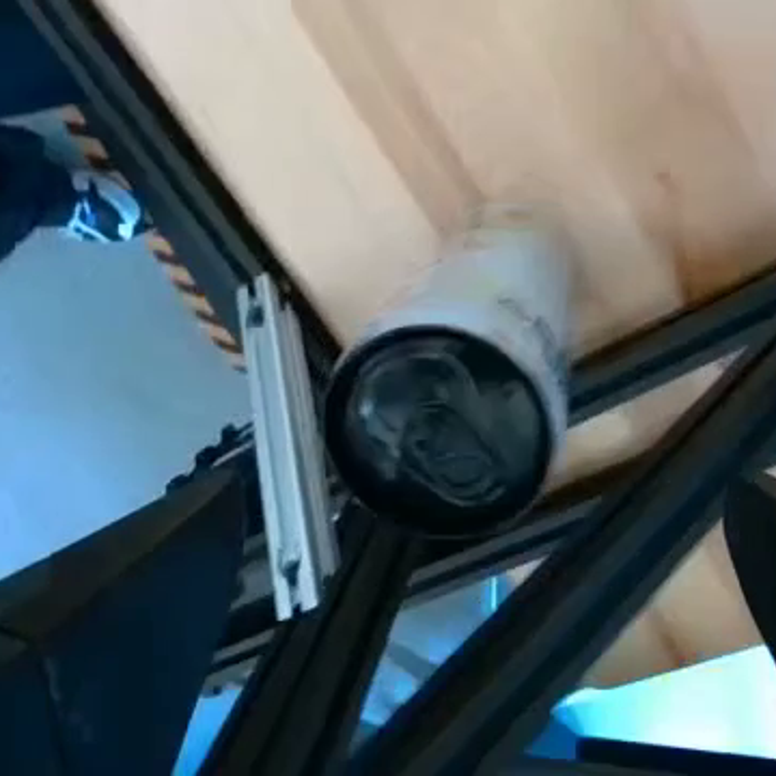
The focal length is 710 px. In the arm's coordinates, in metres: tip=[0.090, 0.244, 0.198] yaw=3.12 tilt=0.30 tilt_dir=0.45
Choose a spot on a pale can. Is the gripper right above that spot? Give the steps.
Pale can: at (447, 410)
Going straight down, the gripper lands at: (537, 358)
Offset right in the picture ≈ -0.019 m
Offset up in the picture ≈ -0.012 m
Picture right, in the arm's axes = (cos(yaw), sin(yaw)) = (cos(3.12), sin(3.12)) = (-1.000, 0.022)
Picture up, in the arm's axes = (-sin(yaw), cos(yaw)) = (-0.022, -1.000)
Move = offset right * picture right + offset up * picture up = -0.019 * (-1.000, 0.022) + (-0.012) * (-0.022, -1.000) = (0.019, 0.012) m
New position = tip + move = (0.090, 0.244) + (0.019, 0.012) = (0.109, 0.256) m
Length of the move = sqrt(0.019^2 + 0.012^2) = 0.022 m
Lined up (within 0.02 m)? 0.022 >= 0.02, so no
